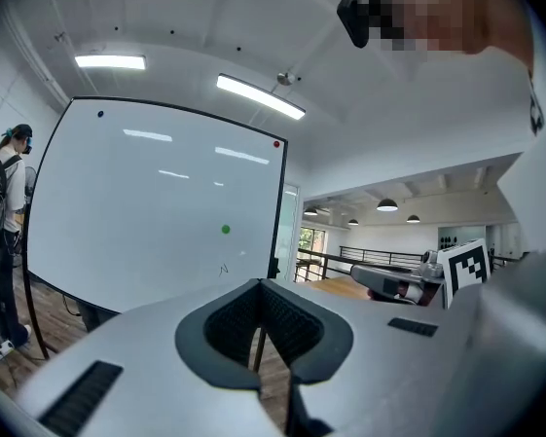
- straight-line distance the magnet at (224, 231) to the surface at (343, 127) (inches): 126.1
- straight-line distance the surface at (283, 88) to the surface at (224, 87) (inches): 47.8
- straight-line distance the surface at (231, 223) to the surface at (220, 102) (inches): 110.4
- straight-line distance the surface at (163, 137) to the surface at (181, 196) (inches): 9.9
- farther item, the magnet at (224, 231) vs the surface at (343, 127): surface at (343, 127)
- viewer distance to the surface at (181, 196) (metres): 0.471
